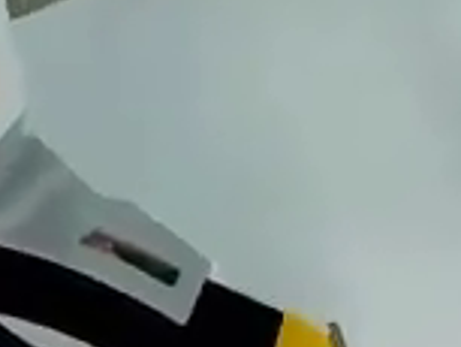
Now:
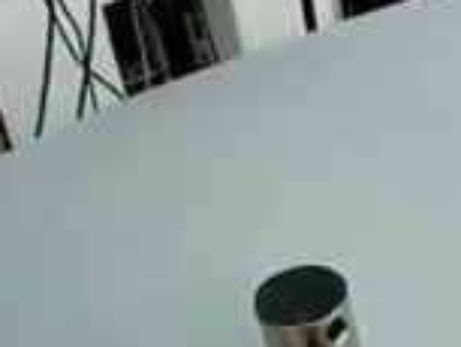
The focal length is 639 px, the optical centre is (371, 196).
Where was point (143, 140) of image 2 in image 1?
out of view
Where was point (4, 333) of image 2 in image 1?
[274, 80]
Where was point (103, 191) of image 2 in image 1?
out of view
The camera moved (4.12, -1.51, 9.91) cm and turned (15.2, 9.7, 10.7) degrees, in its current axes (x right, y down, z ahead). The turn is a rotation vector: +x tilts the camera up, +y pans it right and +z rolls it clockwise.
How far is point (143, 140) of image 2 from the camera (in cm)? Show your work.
Match in image 1: out of view, so can't triangulate
Depth ≈ 38.5 cm
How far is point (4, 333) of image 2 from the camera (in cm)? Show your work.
Match in image 1: (274, 80)
Lens distortion: too large to triangulate
Depth ≈ 23.1 cm
